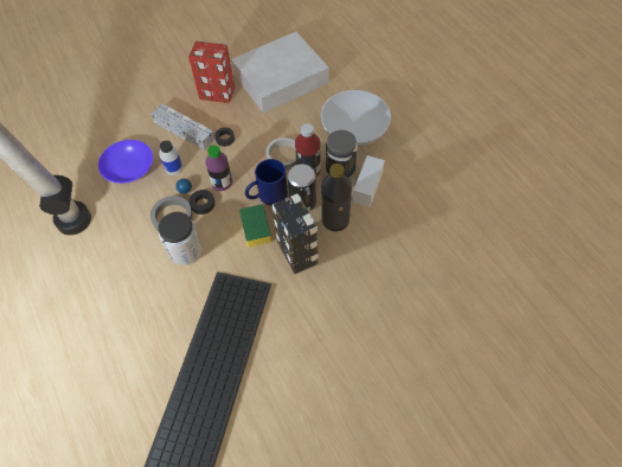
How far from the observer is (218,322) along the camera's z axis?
129.9 cm

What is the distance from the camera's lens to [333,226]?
1404 millimetres

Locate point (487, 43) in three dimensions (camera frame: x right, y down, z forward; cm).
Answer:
(54.1, -58.3, 174.2)

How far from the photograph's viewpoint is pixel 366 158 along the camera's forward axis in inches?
57.80

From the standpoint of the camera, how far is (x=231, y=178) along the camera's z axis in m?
1.486

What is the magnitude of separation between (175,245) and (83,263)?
0.260 metres

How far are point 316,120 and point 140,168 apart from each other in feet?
1.612

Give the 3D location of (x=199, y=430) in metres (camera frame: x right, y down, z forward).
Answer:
(-0.220, 0.387, 1.188)

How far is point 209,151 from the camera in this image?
1.382 metres

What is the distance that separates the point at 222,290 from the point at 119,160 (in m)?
0.489

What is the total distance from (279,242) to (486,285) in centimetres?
48.9

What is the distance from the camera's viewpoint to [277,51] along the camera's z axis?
5.418 feet

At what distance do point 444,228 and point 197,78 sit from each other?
0.773 meters

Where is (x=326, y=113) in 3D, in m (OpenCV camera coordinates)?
(0.042, -0.329, 1.573)

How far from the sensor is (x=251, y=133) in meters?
1.582

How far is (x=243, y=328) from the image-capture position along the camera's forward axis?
1.291 meters

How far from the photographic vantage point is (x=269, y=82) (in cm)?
159.1
